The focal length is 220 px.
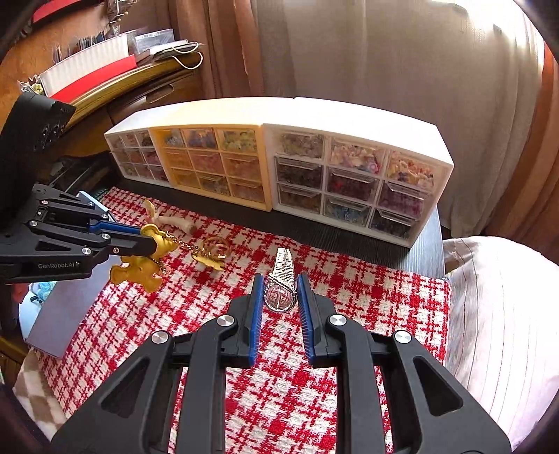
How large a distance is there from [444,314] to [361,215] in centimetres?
14.5

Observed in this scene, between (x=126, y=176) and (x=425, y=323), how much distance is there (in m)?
0.56

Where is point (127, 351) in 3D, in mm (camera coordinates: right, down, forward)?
(-157, 130, 151)

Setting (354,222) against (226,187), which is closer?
(354,222)

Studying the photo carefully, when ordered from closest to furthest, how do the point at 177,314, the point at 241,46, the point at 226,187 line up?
the point at 177,314 → the point at 226,187 → the point at 241,46

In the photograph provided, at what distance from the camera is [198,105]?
0.26 metres

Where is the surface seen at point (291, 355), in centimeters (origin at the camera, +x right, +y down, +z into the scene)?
(1.0, 10.8, 15.5)

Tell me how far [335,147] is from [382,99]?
70.2 centimetres

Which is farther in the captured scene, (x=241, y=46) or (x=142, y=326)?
(x=241, y=46)

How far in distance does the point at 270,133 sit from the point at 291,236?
0.375ft

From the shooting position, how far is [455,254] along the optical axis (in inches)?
12.68

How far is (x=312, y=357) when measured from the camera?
6.6 cm

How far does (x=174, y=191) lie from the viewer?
0.32 metres

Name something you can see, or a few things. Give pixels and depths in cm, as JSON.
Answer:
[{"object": "dark bench", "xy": [314, 234], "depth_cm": 24.3}, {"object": "silver wristwatch", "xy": [280, 297], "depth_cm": 11.5}]

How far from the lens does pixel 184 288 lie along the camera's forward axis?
0.20m

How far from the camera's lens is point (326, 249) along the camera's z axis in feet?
0.74

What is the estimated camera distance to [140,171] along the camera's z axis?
34.3cm

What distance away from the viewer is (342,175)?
0.20 metres
